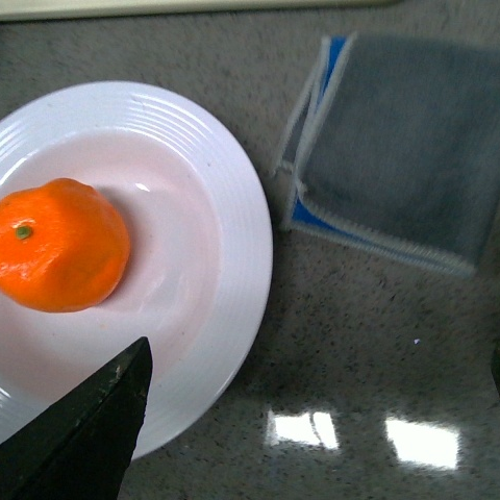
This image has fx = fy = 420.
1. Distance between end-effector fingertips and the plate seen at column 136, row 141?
Roughly 20.6 cm.
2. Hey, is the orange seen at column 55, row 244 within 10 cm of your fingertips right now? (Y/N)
N.
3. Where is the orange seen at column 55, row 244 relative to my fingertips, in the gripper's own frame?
12.0 cm left, 2.8 cm down, 10.4 cm forward.
